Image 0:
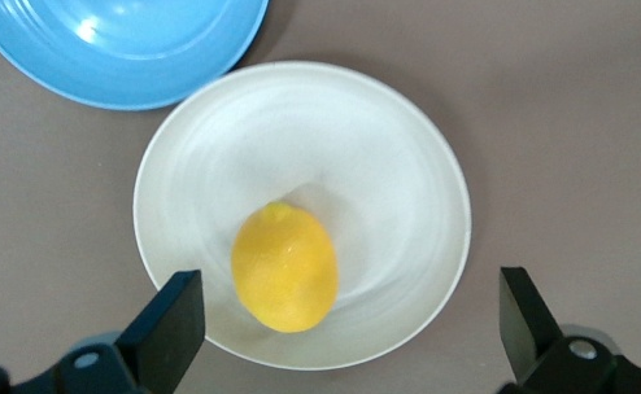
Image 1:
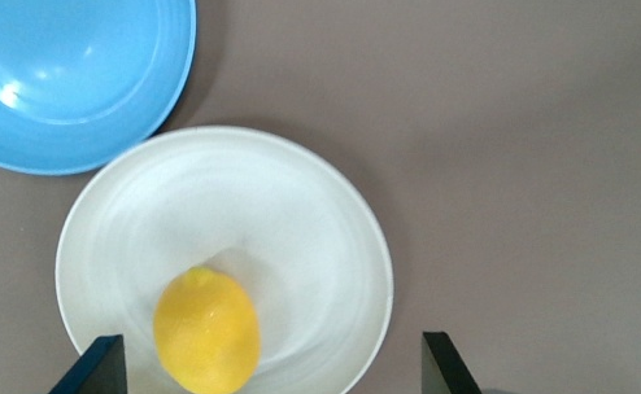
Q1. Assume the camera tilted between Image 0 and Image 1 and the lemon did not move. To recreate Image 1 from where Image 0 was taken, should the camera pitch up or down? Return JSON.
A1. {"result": "up"}

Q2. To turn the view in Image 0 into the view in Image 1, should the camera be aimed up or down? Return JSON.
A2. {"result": "up"}

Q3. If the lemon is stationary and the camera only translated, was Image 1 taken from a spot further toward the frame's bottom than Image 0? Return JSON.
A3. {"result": "no"}

